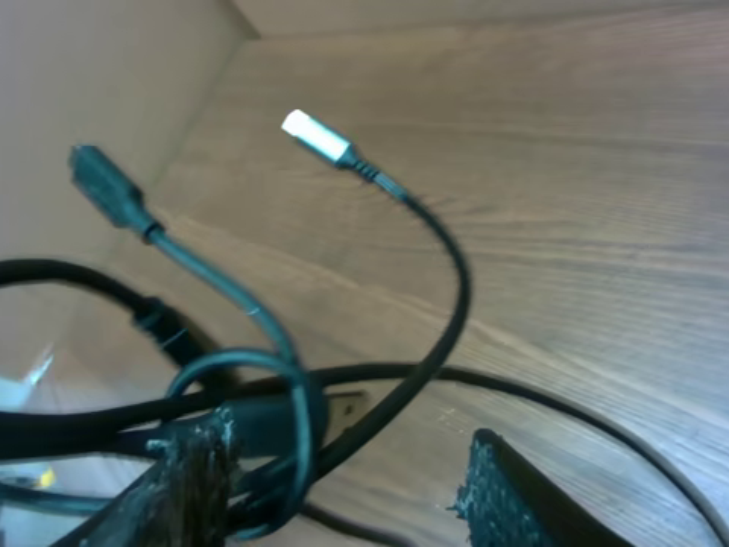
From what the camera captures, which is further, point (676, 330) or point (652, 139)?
point (652, 139)

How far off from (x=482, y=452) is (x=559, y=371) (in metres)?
0.357

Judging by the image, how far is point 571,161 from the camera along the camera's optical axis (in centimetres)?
48.5

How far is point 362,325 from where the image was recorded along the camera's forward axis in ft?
1.747

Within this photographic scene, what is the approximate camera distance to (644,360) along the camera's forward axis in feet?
1.253

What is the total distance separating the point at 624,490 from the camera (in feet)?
1.162

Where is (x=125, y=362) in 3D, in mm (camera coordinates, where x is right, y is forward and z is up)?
(-358, 726, -133)

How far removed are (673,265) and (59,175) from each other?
33.97 inches

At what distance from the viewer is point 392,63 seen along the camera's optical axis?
0.695 metres

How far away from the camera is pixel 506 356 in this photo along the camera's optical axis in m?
0.438

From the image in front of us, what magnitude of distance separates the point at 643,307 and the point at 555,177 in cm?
15.6

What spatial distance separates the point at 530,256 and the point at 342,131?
1.124 feet

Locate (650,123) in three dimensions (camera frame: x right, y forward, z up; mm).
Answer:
(267, 461, 139)

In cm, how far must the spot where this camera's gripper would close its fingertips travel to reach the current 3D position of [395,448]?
38.3

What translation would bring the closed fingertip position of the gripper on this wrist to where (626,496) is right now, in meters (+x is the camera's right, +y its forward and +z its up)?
(0.189, 0.257, -0.124)

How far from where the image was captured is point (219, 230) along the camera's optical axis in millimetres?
741

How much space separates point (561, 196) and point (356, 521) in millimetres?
359

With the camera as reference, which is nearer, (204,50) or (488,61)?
(488,61)

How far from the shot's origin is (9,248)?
76.5cm

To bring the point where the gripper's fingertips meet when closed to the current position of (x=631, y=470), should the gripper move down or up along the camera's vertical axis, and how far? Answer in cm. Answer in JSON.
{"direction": "down", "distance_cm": 10.8}

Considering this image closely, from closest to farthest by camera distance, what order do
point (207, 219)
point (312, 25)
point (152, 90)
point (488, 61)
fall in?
1. point (488, 61)
2. point (207, 219)
3. point (312, 25)
4. point (152, 90)

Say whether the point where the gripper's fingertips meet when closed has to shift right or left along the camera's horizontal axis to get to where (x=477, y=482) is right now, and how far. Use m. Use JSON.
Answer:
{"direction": "right", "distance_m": 0.022}

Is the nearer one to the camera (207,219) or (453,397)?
(453,397)

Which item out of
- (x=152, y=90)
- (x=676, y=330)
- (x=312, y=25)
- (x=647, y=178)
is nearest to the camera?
(x=676, y=330)

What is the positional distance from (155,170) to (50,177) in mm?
178

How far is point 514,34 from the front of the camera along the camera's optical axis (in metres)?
0.597

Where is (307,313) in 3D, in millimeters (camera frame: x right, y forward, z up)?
(-67, 579, -47)
